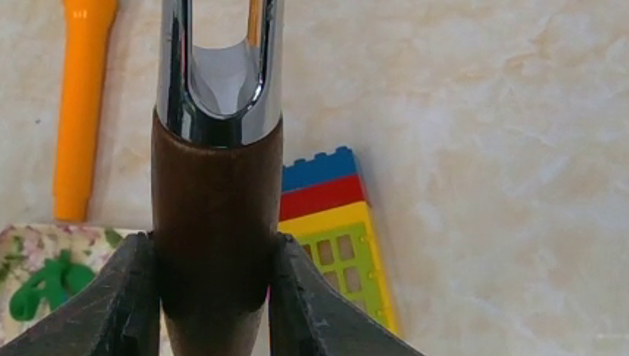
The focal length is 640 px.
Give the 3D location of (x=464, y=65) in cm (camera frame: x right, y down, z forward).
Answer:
(10.9, -8.4, 48.5)

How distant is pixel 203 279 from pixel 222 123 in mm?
37

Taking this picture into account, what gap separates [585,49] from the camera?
0.47 metres

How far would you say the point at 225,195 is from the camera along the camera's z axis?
11.1 centimetres

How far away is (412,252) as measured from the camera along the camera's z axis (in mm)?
460

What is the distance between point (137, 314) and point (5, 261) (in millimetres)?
513

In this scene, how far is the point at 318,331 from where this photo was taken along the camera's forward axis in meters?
0.09

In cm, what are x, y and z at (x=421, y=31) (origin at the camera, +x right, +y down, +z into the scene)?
(8.1, -11.3, 49.9)

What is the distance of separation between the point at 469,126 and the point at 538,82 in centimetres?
5.6

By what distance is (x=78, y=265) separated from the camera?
1.697 ft

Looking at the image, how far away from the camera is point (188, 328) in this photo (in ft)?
0.45

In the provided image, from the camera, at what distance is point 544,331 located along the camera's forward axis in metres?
0.43

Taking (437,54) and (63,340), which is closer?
(63,340)

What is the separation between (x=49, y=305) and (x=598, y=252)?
413mm

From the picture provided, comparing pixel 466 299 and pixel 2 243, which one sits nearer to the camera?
pixel 466 299

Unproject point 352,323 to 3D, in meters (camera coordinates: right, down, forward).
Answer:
(0.005, 0.021, 0.093)

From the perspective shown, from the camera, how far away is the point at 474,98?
476 millimetres

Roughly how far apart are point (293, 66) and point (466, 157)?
6.09 inches

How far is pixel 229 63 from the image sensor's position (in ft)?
0.32

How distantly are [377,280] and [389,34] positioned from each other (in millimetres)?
197

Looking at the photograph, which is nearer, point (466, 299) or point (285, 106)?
point (466, 299)

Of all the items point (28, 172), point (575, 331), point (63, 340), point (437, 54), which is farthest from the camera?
point (28, 172)

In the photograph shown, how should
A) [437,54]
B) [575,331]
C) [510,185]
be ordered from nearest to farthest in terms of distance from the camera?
1. [575,331]
2. [510,185]
3. [437,54]
